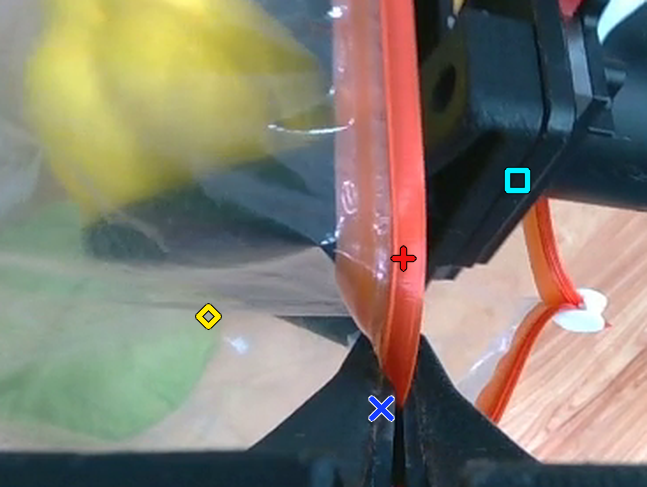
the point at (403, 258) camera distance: 0.109 meters
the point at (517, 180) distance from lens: 0.112 meters
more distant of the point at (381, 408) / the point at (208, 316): the point at (208, 316)
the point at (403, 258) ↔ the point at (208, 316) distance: 0.258 meters
